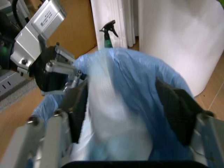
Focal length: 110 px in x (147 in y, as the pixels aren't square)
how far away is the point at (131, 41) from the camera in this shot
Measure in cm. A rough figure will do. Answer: About 81cm.
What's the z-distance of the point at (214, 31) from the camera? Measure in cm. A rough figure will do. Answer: About 34cm.
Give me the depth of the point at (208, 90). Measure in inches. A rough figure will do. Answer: About 21in.
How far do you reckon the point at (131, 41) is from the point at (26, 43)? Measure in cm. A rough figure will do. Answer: About 75cm.
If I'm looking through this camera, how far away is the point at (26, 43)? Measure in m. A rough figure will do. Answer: About 0.14m.
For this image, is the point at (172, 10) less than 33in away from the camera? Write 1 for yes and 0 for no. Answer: 1
